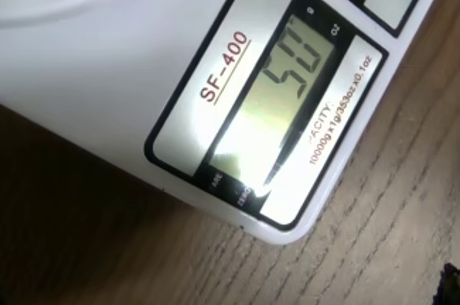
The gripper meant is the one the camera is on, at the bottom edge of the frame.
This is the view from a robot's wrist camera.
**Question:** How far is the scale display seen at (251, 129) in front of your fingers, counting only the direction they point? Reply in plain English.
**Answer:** Ignoring sideways offset, the scale display seen at (251, 129) is ahead of the fingertips along the tool axis by 56 millimeters.

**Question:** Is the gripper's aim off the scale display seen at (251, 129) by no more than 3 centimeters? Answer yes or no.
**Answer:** Yes.

